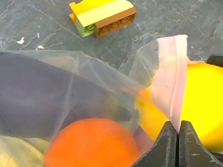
Quick one: depth of point (169,69)? Tell me briefly.
The camera is separated from point (169,69) by 165 mm.
Estimate the true distance between the yellow lemon @ (216,103) and point (120,12). Use a full sentence.
The 3D distance between the yellow lemon @ (216,103) and point (120,12) comes to 280 mm.
Which sits closer to the camera, point (72,12) or the yellow lemon @ (216,103), in this frame? Use a full sentence.
Point (72,12) and the yellow lemon @ (216,103) differ in depth, and the closer of them is the yellow lemon @ (216,103).
